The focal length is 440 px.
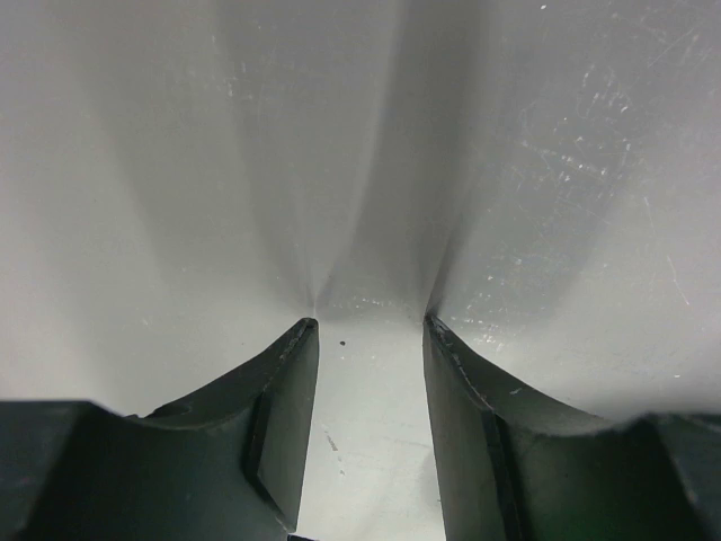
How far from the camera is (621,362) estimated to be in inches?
5.89

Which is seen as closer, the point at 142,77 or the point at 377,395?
the point at 142,77

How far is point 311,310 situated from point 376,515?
19.4 centimetres

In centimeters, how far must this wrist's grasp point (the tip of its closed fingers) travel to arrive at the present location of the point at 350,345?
1.9

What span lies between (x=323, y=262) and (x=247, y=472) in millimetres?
76

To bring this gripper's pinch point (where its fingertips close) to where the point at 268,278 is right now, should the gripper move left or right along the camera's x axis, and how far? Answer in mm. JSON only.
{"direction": "left", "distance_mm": 33}

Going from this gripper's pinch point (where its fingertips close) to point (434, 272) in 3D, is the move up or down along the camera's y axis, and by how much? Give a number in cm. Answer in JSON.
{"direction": "up", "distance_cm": 1.9}

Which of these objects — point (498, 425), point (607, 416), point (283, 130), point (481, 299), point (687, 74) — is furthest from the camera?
point (607, 416)

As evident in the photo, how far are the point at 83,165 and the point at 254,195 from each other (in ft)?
0.163

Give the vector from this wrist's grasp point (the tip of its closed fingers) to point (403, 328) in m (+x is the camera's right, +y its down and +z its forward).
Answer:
(0.012, 0.001, 0.005)

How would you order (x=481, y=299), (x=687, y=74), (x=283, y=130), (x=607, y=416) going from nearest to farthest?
(x=687, y=74), (x=283, y=130), (x=481, y=299), (x=607, y=416)

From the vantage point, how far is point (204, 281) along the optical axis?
15.1 centimetres

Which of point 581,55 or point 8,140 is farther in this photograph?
point 8,140

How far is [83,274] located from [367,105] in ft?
0.405

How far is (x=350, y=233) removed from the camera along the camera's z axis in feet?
0.419

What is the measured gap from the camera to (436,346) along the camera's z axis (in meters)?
0.120

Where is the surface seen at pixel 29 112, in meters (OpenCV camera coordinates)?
(-0.089, -0.042, 0.115)

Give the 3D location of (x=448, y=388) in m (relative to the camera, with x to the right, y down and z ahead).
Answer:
(0.019, 0.027, 0.101)

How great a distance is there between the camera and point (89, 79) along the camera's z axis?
4.17 inches

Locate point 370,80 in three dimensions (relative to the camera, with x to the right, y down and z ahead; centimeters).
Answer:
(0.1, -4.2, 9.7)

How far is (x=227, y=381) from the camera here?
91 millimetres

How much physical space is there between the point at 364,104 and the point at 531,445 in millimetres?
80

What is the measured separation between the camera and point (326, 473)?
24.8cm

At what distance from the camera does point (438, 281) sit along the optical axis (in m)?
0.136

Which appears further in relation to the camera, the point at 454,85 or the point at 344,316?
the point at 344,316

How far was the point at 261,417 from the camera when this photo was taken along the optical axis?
7.8 centimetres

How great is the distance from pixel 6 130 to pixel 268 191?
0.074 metres
